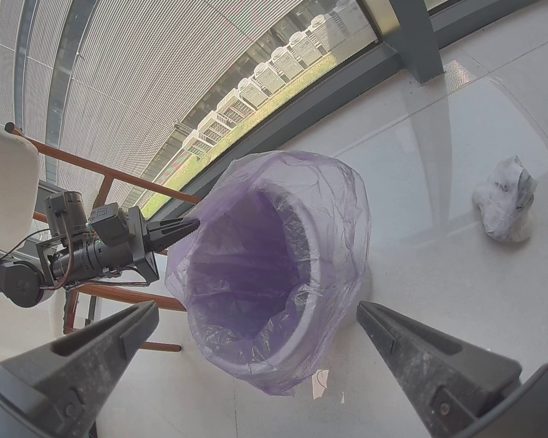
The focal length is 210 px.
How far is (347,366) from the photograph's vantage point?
1.101 feet

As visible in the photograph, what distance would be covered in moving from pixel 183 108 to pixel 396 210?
64.0cm

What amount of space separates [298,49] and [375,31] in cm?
20.4

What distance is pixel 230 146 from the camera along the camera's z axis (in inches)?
28.42

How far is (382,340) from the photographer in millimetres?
68

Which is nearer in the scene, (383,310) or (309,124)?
(383,310)

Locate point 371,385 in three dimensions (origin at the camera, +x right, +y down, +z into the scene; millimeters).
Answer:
(171, 286, 296)

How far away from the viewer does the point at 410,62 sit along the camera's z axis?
34.5cm

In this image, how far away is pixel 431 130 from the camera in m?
0.34

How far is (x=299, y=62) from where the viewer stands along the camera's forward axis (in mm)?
476

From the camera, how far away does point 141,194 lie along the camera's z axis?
0.99 m

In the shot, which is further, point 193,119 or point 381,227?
point 193,119

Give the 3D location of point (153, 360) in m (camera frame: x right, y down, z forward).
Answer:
(-0.534, 0.659, 0.782)

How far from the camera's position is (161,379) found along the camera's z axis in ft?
2.30

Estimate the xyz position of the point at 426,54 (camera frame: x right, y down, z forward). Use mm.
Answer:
(311, -316, 296)

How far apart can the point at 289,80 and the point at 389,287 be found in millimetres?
558

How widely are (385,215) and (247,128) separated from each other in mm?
512

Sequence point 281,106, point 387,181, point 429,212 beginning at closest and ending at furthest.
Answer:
1. point 429,212
2. point 387,181
3. point 281,106

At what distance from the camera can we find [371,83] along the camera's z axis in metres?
0.44

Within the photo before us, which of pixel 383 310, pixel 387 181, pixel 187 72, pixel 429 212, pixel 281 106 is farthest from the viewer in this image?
pixel 281 106

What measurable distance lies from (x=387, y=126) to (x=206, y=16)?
0.48 metres

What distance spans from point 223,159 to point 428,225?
671mm

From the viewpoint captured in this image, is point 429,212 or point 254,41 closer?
point 429,212
